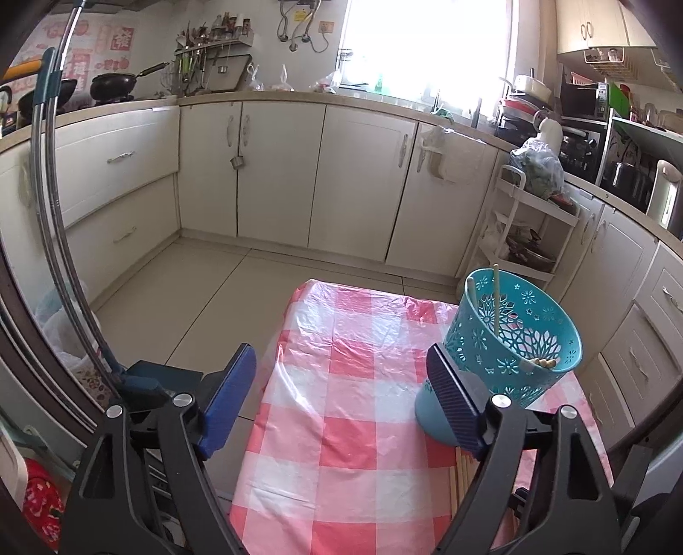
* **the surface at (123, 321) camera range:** 74.1 centimetres
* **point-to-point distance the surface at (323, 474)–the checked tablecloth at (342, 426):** 5.6 centimetres
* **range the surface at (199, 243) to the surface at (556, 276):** 174.9 centimetres
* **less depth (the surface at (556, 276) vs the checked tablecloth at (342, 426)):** the checked tablecloth at (342, 426)
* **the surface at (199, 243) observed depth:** 125.7 centimetres
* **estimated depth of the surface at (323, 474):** 18.7 centimetres
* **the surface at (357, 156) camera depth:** 97.4 centimetres
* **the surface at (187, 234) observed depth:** 126.4 centimetres
